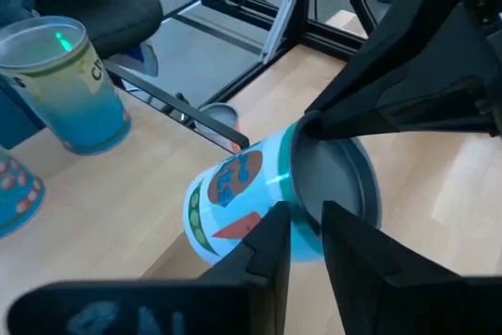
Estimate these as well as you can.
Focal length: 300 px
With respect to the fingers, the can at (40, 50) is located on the left.
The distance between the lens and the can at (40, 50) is 22.6 cm.
